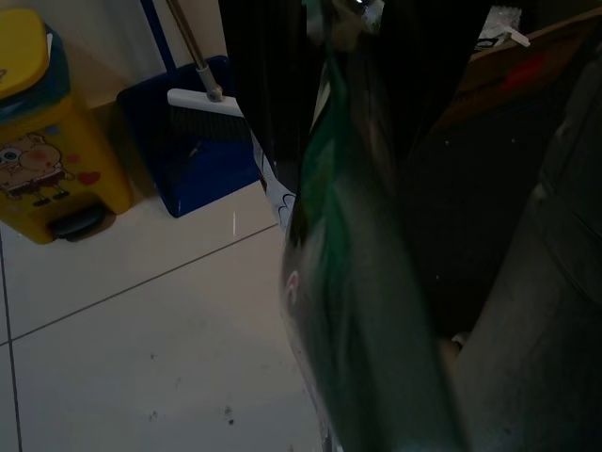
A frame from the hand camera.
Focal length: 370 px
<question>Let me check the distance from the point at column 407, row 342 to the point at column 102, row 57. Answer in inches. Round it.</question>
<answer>Best guess: 35 inches.</answer>
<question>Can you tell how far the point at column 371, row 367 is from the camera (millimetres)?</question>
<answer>About 61 millimetres.</answer>
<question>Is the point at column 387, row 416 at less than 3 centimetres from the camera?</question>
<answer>no</answer>
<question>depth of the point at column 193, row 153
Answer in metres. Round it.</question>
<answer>0.78 metres.</answer>
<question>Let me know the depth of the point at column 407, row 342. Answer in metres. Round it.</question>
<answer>The point at column 407, row 342 sits about 0.06 metres away.</answer>
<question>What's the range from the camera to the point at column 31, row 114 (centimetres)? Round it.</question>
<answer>Somewhere near 48 centimetres.</answer>
